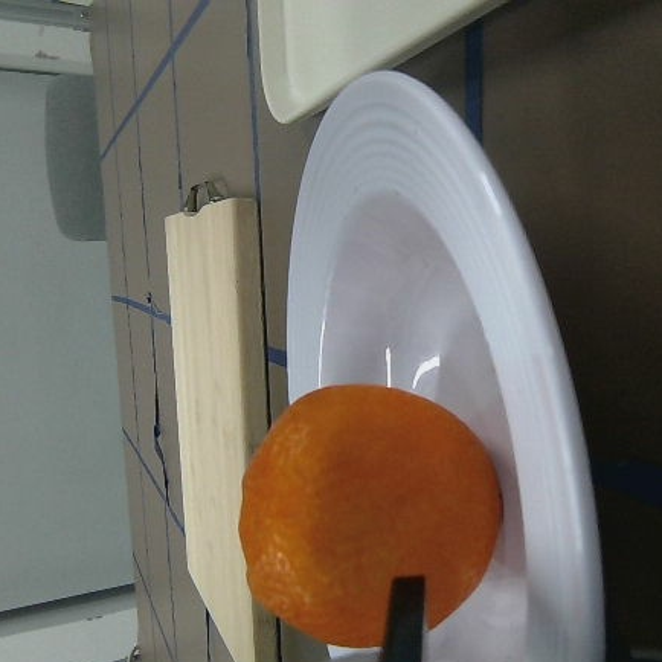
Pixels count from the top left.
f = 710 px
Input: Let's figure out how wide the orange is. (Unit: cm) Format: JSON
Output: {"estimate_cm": 6.2}
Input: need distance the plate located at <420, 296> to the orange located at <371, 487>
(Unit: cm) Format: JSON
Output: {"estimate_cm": 8.2}
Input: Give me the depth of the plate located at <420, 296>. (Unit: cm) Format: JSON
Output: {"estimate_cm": 22.5}
